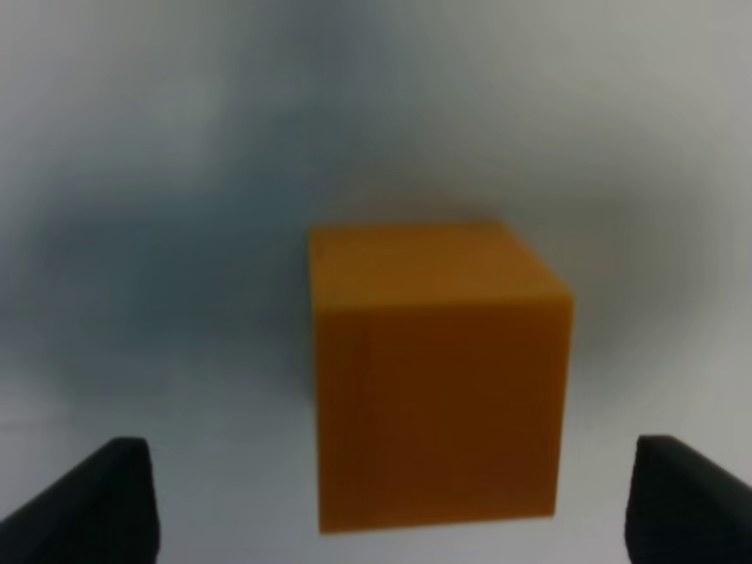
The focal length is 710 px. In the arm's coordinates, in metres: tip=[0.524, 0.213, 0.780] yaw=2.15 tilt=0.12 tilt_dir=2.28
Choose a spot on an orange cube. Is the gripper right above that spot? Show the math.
Orange cube: at (442, 322)
Going straight down, the gripper lands at: (402, 460)
Offset right in the image ~ 0.005 m
Offset up in the image ~ 0.029 m
Image right, in the arm's axes = (cos(yaw), sin(yaw)) = (cos(2.15), sin(2.15)) = (-0.547, 0.837)
Image up, in the arm's axes = (-sin(yaw), cos(yaw)) = (-0.837, -0.547)
Move = offset right * image right + offset up * image up = 0.005 * (-0.547, 0.837) + 0.029 * (-0.837, -0.547) = (-0.027, -0.012) m
Target = tip + move = (0.524, 0.213) + (-0.027, -0.012) = (0.497, 0.201) m
Length of the move = sqrt((-0.027)**2 + (-0.012)**2) = 0.030 m
Lined up (within 0.02 m)? 0.030 >= 0.02, so no
